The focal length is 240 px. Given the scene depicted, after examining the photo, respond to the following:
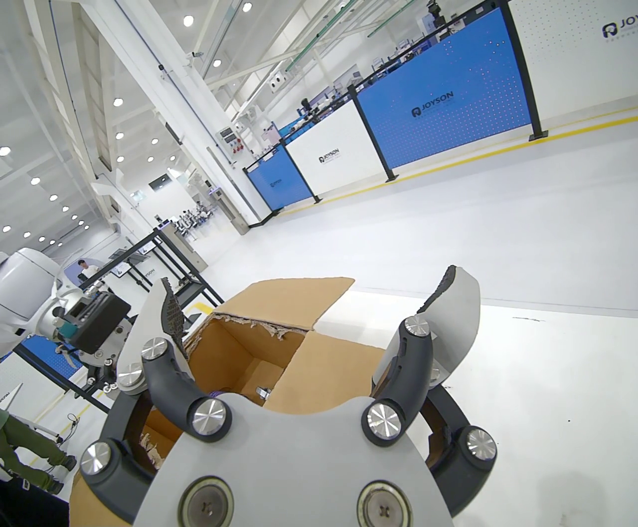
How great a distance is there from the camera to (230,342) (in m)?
0.525

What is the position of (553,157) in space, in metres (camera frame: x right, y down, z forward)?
(1.707, -0.686, 1.502)

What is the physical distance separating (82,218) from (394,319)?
708.9cm

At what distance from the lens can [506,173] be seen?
1.692m

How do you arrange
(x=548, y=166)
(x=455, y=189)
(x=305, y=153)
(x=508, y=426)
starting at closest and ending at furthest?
(x=508, y=426) → (x=548, y=166) → (x=455, y=189) → (x=305, y=153)

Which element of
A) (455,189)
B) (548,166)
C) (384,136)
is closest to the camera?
(548,166)

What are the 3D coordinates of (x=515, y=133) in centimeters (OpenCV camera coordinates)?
(178.6, -106.0, 190.6)

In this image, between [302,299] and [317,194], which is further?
[317,194]

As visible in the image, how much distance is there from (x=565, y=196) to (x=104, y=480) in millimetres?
1942

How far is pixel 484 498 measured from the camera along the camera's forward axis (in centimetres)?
20.6

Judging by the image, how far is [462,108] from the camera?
2.036 metres

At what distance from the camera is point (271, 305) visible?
39.8 cm

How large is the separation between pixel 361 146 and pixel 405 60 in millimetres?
990

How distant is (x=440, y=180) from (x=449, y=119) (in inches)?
23.44

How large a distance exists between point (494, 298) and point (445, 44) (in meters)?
2.114

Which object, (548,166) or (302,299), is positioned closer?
(302,299)

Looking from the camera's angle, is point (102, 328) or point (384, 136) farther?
point (384, 136)

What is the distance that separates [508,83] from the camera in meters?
1.726

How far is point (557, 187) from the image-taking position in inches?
51.08

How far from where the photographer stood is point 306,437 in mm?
55

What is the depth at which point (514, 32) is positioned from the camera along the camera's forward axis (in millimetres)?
1506

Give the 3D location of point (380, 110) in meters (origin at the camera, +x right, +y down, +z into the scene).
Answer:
(0.782, -1.578, 2.512)

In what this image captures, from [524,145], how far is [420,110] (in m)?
0.967
